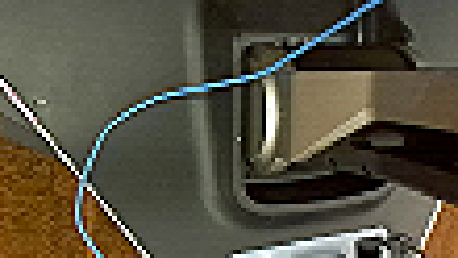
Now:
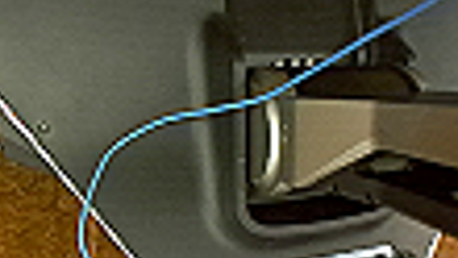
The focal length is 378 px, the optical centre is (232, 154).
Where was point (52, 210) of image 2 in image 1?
[48, 193]
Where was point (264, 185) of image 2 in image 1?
[260, 162]
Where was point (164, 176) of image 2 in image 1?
[161, 154]
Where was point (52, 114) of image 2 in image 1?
[48, 90]
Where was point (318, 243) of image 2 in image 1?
[314, 223]
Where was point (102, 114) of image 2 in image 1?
[99, 90]
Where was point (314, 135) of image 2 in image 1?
[311, 108]
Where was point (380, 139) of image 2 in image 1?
[378, 109]
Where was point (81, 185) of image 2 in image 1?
[77, 160]
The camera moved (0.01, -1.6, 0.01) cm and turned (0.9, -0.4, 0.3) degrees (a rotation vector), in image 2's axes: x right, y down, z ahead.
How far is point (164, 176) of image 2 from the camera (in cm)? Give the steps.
Same point in image 1: (161, 154)
Lens distortion: small
Without the rotation = (161, 154) rotated by (-0.9, 0.4, -0.3) degrees = (164, 160)
Disparity in y = 160 - 176 = -16 px
Pixels from centre = 160 - 154 = 6 px
Depth = (focal length × move down - pixels from centre × move ahead) / disparity = (378 × (-1.6) - 6 × 0.01) / (-16) = (-604.8 - 0.06) / (-16) = -604.86 / (-16) = 37.8 cm
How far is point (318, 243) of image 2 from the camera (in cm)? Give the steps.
Same point in image 1: (314, 223)
Lens distortion: small
Without the rotation = (314, 223) rotated by (-0.9, 0.4, -0.3) degrees = (317, 229)
Disparity in y = 229 - 243 = -14 px
Pixels from centre = 229 - 154 = 75 px
Depth = (focal length × move down - pixels from centre × move ahead) / disparity = (378 × (-1.6) - 75 × 0.01) / (-14) = (-604.8 - 0.75) / (-14) = -605.55 / (-14) = 43.3 cm
